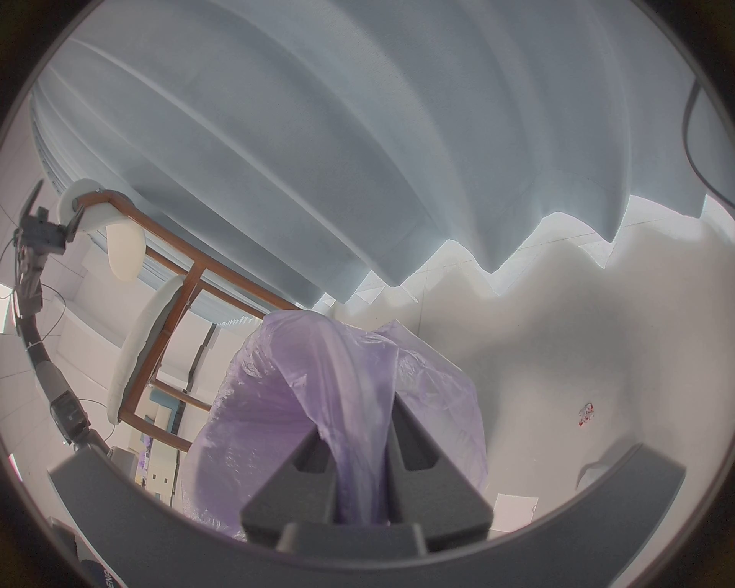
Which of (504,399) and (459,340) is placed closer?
(504,399)

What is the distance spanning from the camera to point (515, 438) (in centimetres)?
18.5

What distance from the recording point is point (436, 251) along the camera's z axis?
1.384 feet

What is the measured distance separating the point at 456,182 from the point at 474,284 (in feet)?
0.70

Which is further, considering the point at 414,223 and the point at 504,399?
the point at 414,223

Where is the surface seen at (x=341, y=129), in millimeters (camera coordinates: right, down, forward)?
(-40, -249, 244)

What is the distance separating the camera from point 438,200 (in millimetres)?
290

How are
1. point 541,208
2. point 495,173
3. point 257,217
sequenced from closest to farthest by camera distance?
point 495,173, point 541,208, point 257,217

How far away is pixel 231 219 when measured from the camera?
1.173ft

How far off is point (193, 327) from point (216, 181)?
12.859 ft

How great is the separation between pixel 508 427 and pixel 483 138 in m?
0.37

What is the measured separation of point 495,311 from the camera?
30.0 centimetres

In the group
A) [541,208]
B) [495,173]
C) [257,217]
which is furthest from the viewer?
[257,217]

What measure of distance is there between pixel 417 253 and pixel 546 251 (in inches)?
9.99

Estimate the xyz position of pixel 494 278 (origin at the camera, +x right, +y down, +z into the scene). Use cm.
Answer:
(23.3, -3.1, 32.5)

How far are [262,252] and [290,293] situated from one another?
0.14 meters

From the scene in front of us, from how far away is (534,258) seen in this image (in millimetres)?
282

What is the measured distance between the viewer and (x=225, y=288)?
0.65 meters

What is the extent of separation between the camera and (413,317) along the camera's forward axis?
0.42 m

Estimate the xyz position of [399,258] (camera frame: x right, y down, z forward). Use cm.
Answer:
(6.6, -7.7, 41.1)

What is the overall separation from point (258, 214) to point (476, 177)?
41.2 centimetres

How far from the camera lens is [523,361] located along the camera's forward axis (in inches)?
9.13

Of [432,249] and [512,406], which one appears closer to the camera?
[512,406]
